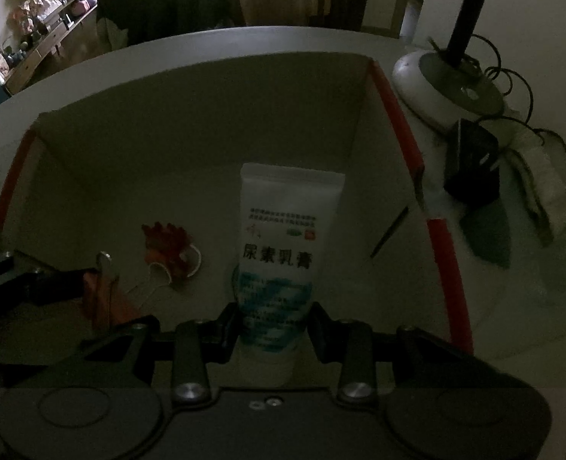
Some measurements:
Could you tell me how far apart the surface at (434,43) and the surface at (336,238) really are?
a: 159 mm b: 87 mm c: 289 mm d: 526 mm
c
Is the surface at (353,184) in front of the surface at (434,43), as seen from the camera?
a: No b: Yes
b
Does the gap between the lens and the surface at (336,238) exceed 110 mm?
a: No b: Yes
b
